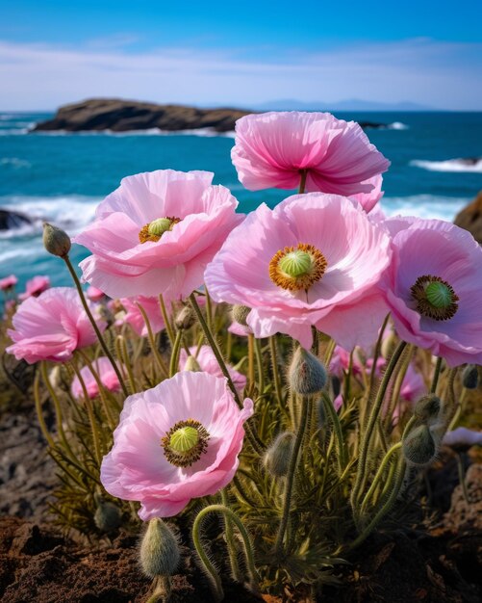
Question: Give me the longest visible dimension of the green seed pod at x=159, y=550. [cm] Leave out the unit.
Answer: 2.8

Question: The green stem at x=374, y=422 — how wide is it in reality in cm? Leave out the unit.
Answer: 0.4

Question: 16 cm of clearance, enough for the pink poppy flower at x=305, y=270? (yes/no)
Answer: Yes

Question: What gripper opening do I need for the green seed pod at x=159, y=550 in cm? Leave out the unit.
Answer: 1.9

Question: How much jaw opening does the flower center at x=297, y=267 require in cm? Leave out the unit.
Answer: 2.7

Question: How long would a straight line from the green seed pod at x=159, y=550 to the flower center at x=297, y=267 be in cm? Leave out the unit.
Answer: 15.3

